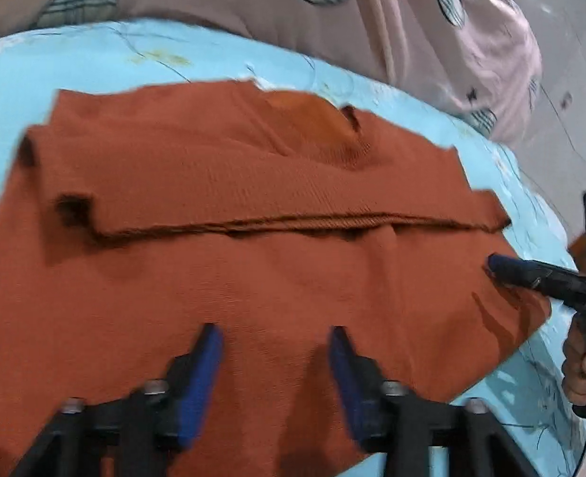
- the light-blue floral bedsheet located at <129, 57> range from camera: 22.3 cm.
